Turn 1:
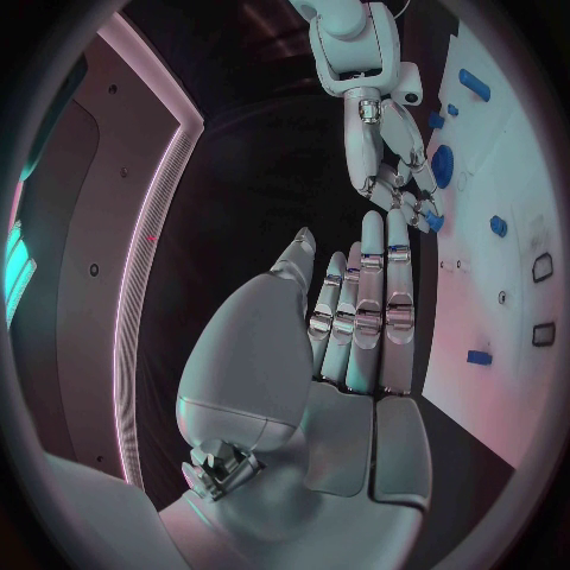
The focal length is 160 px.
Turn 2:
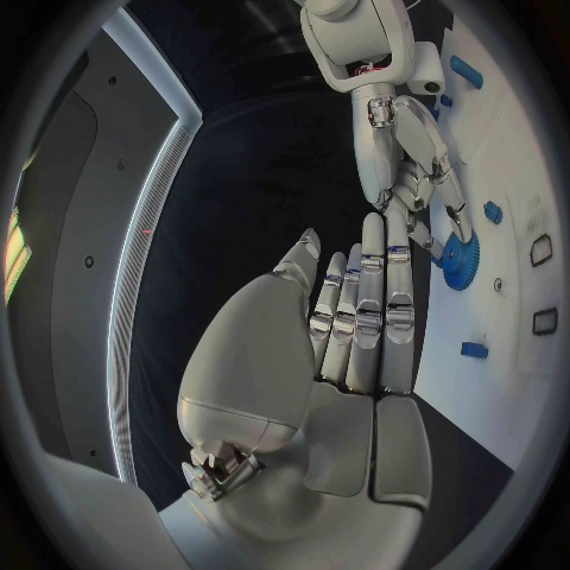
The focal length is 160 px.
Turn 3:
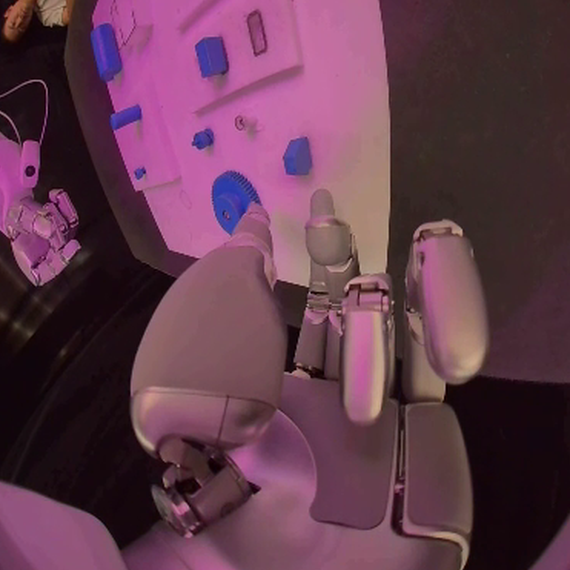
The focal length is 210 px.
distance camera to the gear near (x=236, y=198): 18.4cm.
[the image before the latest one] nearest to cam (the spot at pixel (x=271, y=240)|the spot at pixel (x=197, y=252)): The spot at pixel (x=271, y=240).
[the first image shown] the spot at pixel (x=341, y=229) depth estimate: 55.6cm.
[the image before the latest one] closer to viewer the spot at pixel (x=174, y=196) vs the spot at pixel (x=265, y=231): The spot at pixel (x=265, y=231).
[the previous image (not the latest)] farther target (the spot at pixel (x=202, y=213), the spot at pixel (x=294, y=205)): The spot at pixel (x=202, y=213).
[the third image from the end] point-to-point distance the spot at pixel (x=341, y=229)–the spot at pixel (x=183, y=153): 132.4cm.
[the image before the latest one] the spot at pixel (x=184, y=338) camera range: 67.3cm.
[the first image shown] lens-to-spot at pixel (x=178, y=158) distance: 96.7cm.
